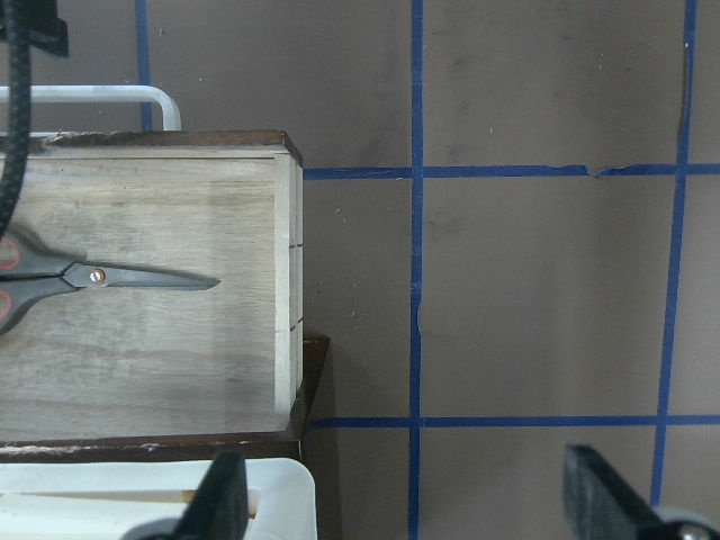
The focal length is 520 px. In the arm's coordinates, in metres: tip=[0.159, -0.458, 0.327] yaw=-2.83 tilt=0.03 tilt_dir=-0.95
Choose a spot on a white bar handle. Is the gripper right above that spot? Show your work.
White bar handle: at (96, 92)
Spot straight below the gripper: (381, 305)
Offset right in the image ≈ -0.179 m
Offset up in the image ≈ 0.161 m
Image right, in the arm's axes = (cos(yaw), sin(yaw)) = (cos(-2.83), sin(-2.83)) = (-0.952, -0.307)
Image up, in the arm's axes = (-sin(yaw), cos(yaw)) = (0.307, -0.952)
Move = offset right × image right + offset up × image up = -0.179 × (-0.952, -0.307) + 0.161 × (0.307, -0.952) = (0.220, -0.098) m
Goal = tip + move = (0.159, -0.458) + (0.220, -0.098) = (0.379, -0.556) m
Length of the move = √(0.220² + (-0.098)²) = 0.241 m
Lined up (within 0.02 m)? 0.241 ≥ 0.02, so no
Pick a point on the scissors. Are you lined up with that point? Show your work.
Scissors: at (36, 275)
Spot straight below the gripper: (381, 305)
Offset right in the image ≈ -0.242 m
Offset up in the image ≈ 0.045 m
Image right, in the arm's axes = (cos(yaw), sin(yaw)) = (cos(-2.83), sin(-2.83)) = (-0.952, -0.307)
Image up, in the arm's axes = (-sin(yaw), cos(yaw)) = (0.307, -0.952)
Move = offset right × image right + offset up × image up = -0.242 × (-0.952, -0.307) + 0.045 × (0.307, -0.952) = (0.244, 0.031) m
Goal = tip + move = (0.159, -0.458) + (0.244, 0.031) = (0.403, -0.427) m
Length of the move = √(0.244² + 0.031²) = 0.246 m
Lined up (within 0.02 m)? 0.246 ≥ 0.02, so no
